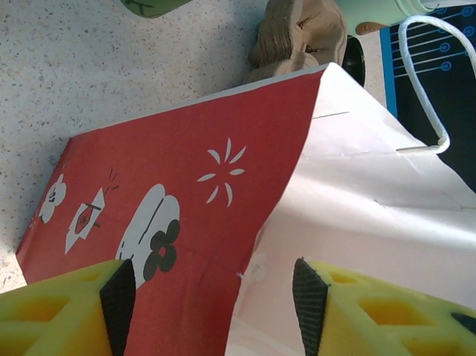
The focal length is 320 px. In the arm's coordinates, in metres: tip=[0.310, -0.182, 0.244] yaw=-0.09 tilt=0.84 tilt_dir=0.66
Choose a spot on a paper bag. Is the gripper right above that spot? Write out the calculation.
Paper bag: pixel (371, 210)
Where the gripper would land: (43, 210)
Offset right in the image ≈ 0.160 m
Offset up in the image ≈ 0.006 m
Image right, in the arm's axes = (cos(yaw), sin(yaw)) = (cos(-0.09), sin(-0.09)) = (0.996, -0.090)
Image up, in the arm's axes = (-sin(yaw), cos(yaw)) = (0.090, 0.996)
Move = offset right · image right + offset up · image up = 0.160 · (0.996, -0.090) + 0.006 · (0.090, 0.996) = (0.160, -0.008) m
Target = tip + move = (0.310, -0.182) + (0.160, -0.008) = (0.470, -0.190) m
Distance to move = √(0.160² + (-0.008)²) = 0.160 m
Lined up (within 0.02 m)? 0.160 ≥ 0.02, so no
